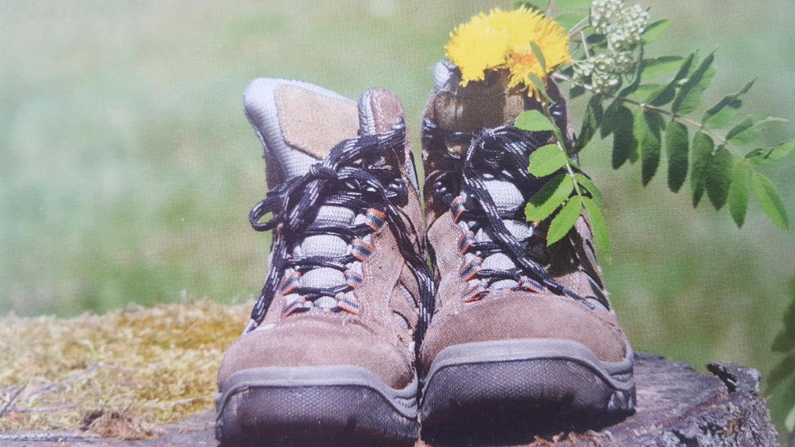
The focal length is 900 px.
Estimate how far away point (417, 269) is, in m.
0.55
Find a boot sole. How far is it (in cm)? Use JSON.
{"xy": [522, 391], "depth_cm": 41.0}
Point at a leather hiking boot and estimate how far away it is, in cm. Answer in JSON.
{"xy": [508, 277], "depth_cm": 48.4}
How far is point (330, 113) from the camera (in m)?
0.56
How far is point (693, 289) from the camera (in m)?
0.64
